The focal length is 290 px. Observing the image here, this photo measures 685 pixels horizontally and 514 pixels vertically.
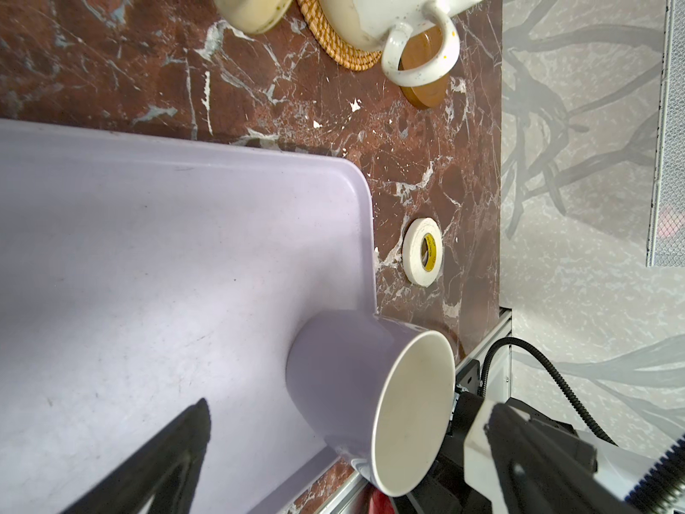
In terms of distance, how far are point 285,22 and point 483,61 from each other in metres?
0.39

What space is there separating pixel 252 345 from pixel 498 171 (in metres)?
0.52

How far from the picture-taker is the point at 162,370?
15.2 centimetres

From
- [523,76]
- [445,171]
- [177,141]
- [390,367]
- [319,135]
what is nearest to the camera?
[177,141]

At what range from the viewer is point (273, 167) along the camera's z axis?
0.19 meters

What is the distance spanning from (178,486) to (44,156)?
0.412 ft

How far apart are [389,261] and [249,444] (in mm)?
188

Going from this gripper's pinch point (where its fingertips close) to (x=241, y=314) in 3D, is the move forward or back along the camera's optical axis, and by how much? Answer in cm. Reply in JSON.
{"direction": "forward", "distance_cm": 8.6}

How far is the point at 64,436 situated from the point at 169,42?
17.8 centimetres

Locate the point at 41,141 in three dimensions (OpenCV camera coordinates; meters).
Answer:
(-0.115, -0.041, 0.113)

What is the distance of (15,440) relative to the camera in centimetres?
11.6

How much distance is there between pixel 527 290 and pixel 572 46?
16.72 inches

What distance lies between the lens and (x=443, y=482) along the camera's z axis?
0.591 ft

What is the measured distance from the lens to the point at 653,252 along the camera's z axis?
0.38 metres

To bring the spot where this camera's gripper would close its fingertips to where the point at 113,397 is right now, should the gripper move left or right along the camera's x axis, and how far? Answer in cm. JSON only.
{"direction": "left", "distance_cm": 10.8}

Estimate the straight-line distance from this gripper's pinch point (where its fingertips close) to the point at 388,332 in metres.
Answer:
0.10

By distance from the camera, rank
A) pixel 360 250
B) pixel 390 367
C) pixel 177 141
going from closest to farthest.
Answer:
pixel 177 141 < pixel 390 367 < pixel 360 250

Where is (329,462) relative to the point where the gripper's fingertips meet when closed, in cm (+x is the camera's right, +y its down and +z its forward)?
(-1.1, 10.3, 13.7)

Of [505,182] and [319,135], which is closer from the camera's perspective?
[319,135]

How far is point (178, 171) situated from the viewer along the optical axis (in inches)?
5.95

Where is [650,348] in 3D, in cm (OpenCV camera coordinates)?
(52.6, 14.6, 48.2)

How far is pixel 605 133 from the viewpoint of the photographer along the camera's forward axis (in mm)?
483

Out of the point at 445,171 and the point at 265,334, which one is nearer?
the point at 265,334

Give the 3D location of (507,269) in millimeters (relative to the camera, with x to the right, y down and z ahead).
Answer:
(360, 25, 622)

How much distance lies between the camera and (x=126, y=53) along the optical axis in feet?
0.45

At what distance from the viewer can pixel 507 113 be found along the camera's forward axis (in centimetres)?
57.8

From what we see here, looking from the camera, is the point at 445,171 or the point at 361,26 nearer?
the point at 361,26
